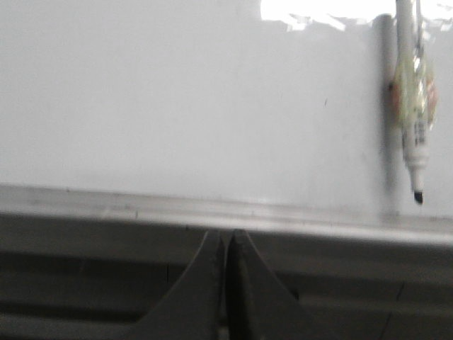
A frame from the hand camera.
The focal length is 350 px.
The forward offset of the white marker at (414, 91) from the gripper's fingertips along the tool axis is 13 centimeters.
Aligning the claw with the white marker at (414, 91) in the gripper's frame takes 12 centimeters right and 3 centimeters up.
